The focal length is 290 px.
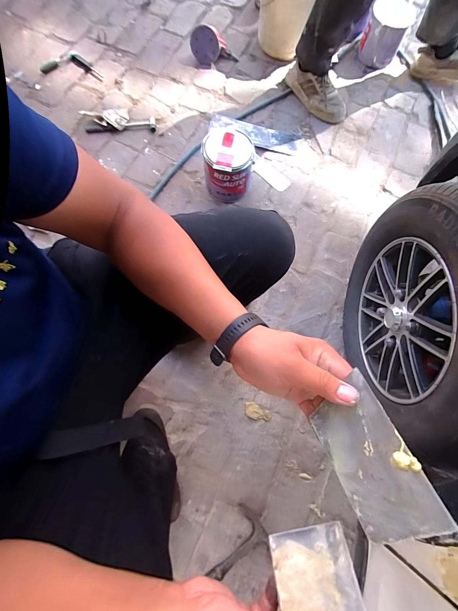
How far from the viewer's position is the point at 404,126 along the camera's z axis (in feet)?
3.556

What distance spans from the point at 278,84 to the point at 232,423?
4.227 feet

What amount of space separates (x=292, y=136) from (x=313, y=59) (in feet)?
0.854

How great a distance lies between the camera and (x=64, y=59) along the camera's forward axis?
1.118 meters

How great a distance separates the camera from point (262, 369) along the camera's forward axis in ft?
0.950

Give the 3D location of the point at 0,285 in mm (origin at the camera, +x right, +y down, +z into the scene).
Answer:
(-203, -18, 263)

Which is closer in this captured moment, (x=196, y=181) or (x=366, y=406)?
(x=366, y=406)

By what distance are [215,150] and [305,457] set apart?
3.022 ft

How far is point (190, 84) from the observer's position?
1108 mm

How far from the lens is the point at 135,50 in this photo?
1.155 m

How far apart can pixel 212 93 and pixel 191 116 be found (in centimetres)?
16.6

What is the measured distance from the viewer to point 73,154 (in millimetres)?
307

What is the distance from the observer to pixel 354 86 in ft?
3.665

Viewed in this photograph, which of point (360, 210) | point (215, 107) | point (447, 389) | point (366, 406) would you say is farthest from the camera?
point (215, 107)

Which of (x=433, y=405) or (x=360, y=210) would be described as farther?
(x=360, y=210)

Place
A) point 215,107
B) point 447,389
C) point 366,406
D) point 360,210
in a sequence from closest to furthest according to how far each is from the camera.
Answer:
point 366,406, point 447,389, point 360,210, point 215,107

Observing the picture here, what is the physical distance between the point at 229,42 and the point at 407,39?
817 millimetres

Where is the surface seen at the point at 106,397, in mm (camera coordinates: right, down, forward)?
(-174, 132, 422)

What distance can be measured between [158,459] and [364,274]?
2.272ft

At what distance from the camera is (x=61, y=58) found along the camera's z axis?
1114mm

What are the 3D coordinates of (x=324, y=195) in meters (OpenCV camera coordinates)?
(0.349, -0.401, 1.008)

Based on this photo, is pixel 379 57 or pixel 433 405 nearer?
pixel 433 405

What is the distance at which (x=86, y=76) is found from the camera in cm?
110.2
